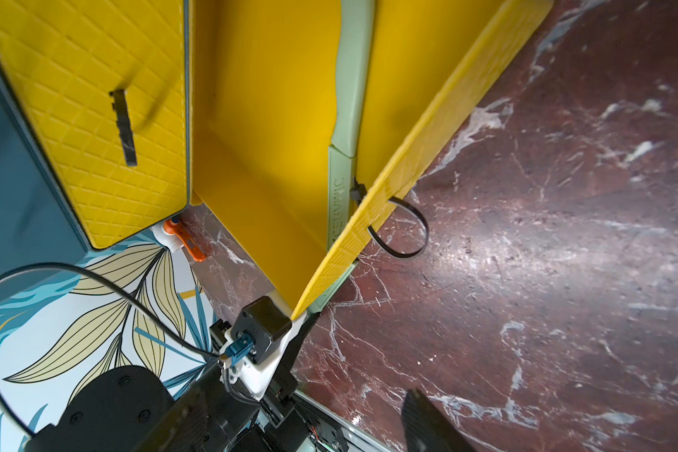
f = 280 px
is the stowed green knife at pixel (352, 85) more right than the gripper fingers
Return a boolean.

True

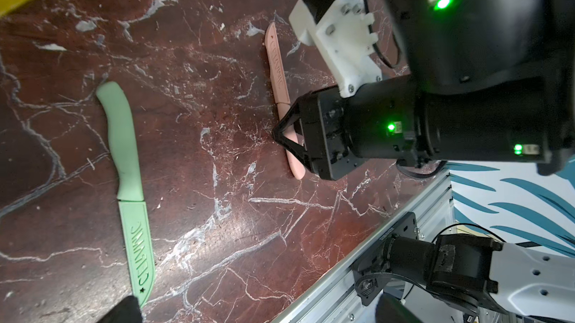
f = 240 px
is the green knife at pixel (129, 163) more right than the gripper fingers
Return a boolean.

False

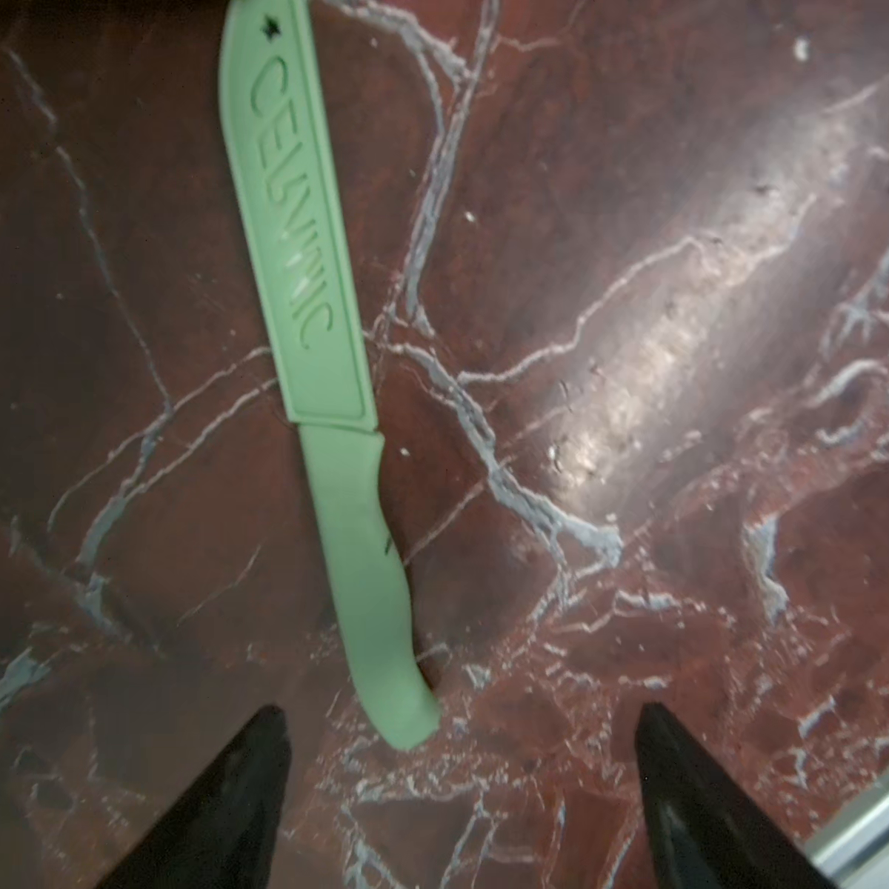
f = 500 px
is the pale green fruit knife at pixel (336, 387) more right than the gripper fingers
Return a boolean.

False

